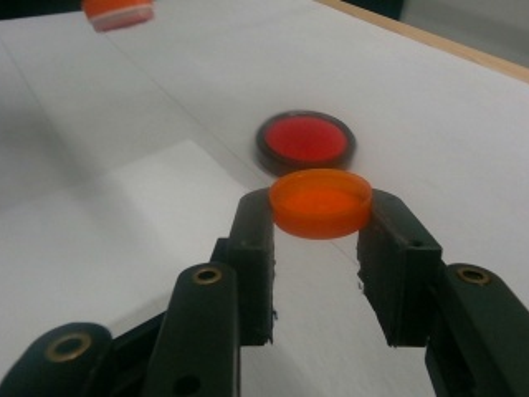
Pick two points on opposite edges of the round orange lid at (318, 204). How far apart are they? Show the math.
True size ≈ 2.6 cm
Opposite edges: (271, 204), (371, 204)
Size in pixels = 371 - 271 = 100 px
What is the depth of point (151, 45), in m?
0.38
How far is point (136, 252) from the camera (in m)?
0.18
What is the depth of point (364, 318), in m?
0.16
